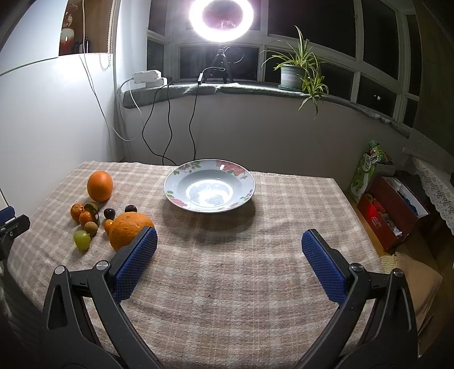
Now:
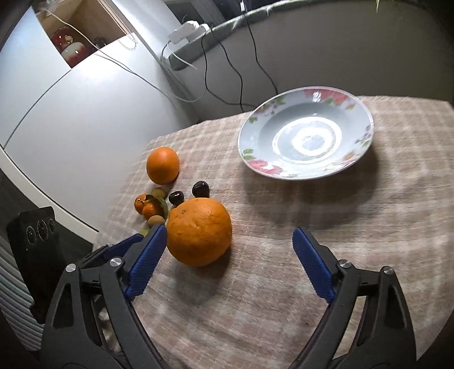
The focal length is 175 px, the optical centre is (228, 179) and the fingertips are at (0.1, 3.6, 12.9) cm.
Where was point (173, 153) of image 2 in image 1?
[110, 179]
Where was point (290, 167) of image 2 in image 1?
[196, 207]
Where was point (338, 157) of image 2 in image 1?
[227, 205]
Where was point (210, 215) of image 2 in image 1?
[146, 222]
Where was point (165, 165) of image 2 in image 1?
[104, 186]
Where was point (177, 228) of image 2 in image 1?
[124, 225]
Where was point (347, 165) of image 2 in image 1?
[232, 208]
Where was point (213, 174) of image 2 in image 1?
[139, 203]
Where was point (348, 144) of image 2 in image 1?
[235, 198]
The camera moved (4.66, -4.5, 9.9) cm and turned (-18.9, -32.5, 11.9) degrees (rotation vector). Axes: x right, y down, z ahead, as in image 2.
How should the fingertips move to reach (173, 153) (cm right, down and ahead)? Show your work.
Same point in image 1: (110, 179)
Lens distortion: too large to triangulate
Depth ≈ 31.4 cm
Right of the camera ≈ -10.2 cm
Down from the camera ≈ -4.9 cm
Offset = (right, down, depth) − fingertips = (-10.2, -4.9, 31.4) − (0.1, 3.6, 12.9) = (-10.3, -8.5, 18.5) cm
Between the fingers? no
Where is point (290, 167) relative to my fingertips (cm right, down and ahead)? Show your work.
Same point in image 1: (196, 207)
Lens distortion: small
With the camera's turn undone = (196, 207) rotated by (18.9, 32.5, -11.9) degrees = (300, 143)
Shift in y = 143 − 167 = -24 px
Pixels from centre = 143 − 179 = -36 px
Depth = (focal length × move down − pixels from centre × move ahead) / shift = (175 × (-4.5) − (-36) × 9.9) / (-24) = (-787.5 − (-356.4)) / (-24) = -431.1 / (-24) = 18.0 cm
Right of the camera ≈ 6.8 cm
Down from the camera ≈ -1.2 cm
Offset = (right, down, depth) − fingertips = (6.8, -1.2, 18.0) − (0.1, 3.6, 12.9) = (6.7, -4.8, 5.1) cm
Between the fingers? no
